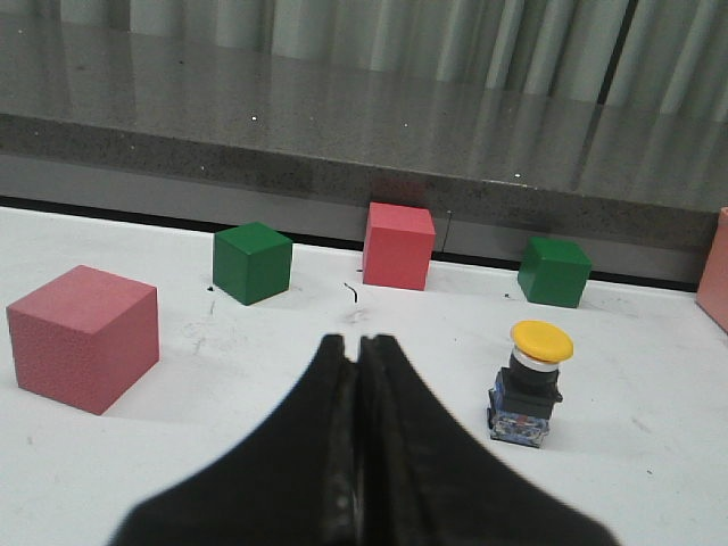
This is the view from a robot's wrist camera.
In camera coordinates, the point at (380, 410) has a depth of 9.2 cm.
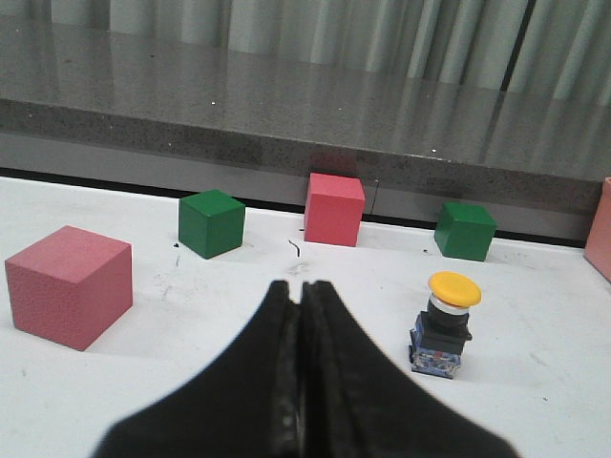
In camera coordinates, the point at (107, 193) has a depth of 56.4 cm.
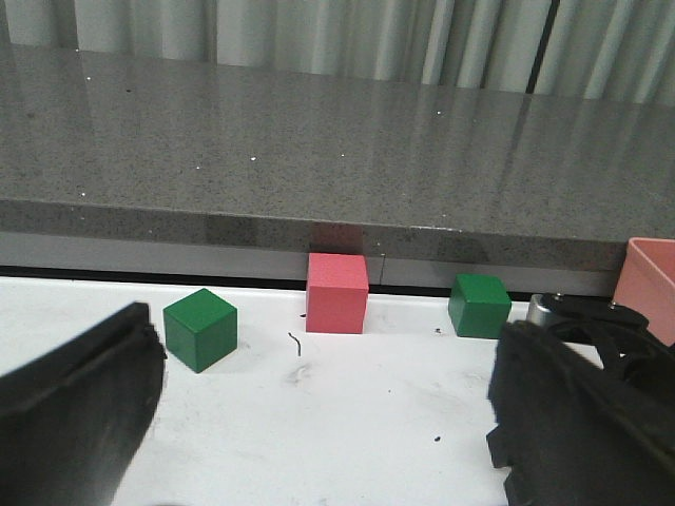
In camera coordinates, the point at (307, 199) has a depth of 58.8 cm.
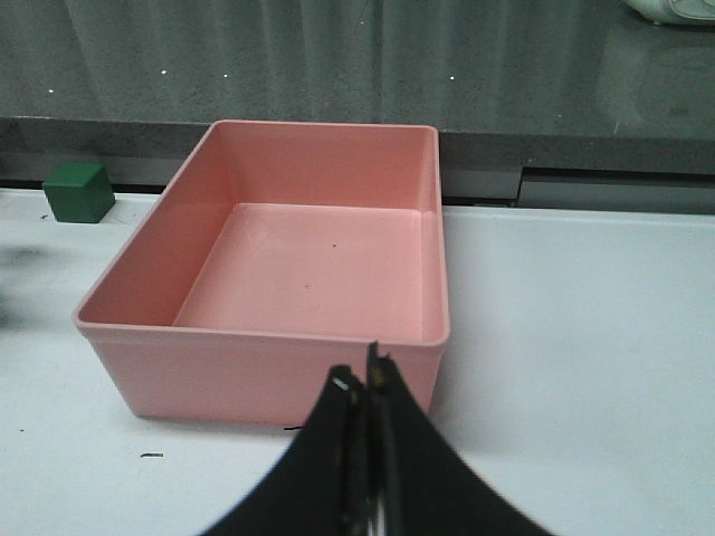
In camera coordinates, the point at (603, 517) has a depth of 35.6 cm.
